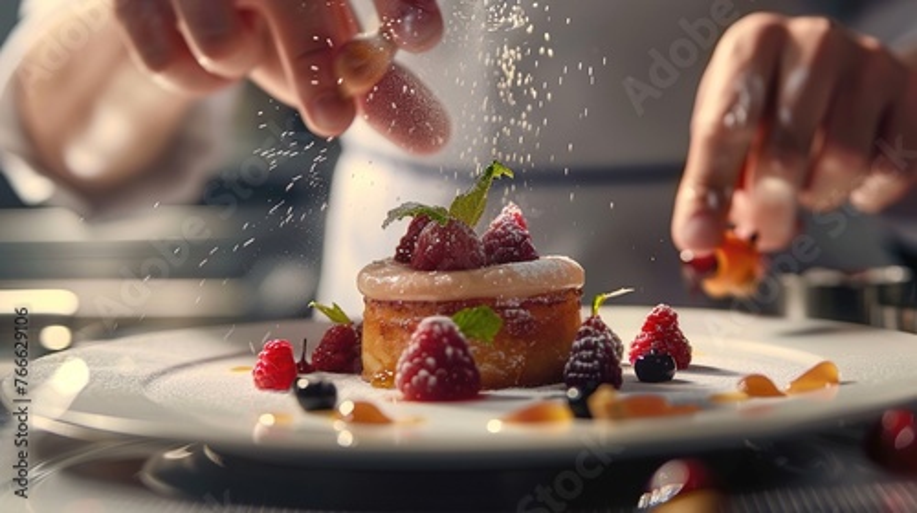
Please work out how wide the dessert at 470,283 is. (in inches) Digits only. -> 2.6
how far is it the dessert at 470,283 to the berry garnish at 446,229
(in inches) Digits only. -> 0.7
